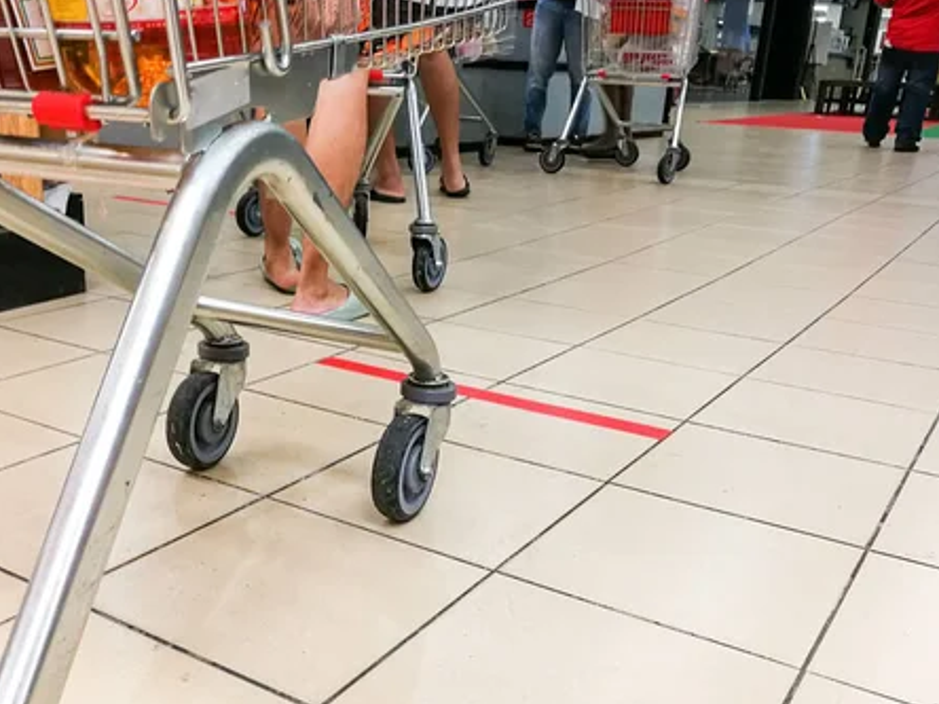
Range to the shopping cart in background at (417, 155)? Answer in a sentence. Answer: The camera depth at the shopping cart in background at (417, 155) is 3.10 m.
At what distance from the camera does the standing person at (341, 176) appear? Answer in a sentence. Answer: By my estimate, the standing person at (341, 176) is 2.68 m from the camera.
